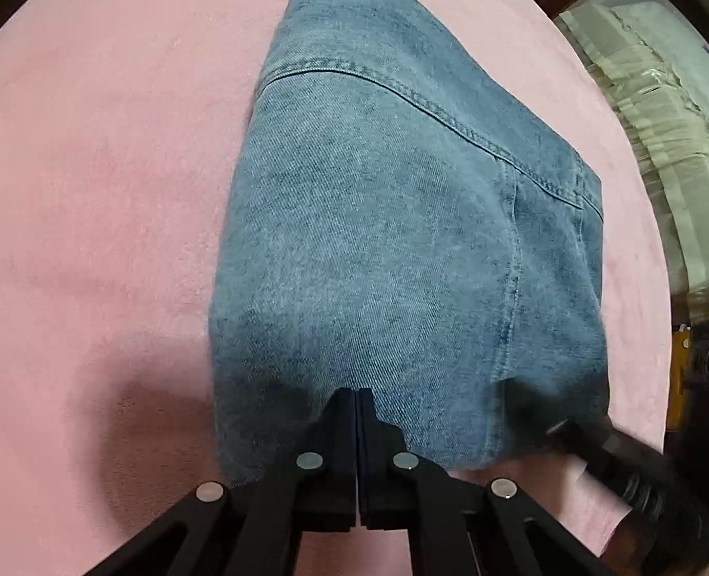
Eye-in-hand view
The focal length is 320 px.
Measured from the camera, the spot at (x=285, y=317) is 12 cm away.
The spot at (x=288, y=133) has a depth from the camera of 13 cm.
A string stretched from the spot at (x=285, y=317) to the spot at (x=312, y=217) would measure 4 cm.
From the lens, the spot at (x=262, y=405) is about 12 cm away.
From the viewpoint of this photo, the spot at (x=394, y=370) is 13 cm away.
A string stretched from the spot at (x=246, y=299) to the spot at (x=394, y=370) would measure 7 cm.
The spot at (x=333, y=549) is at a depth of 11 cm.
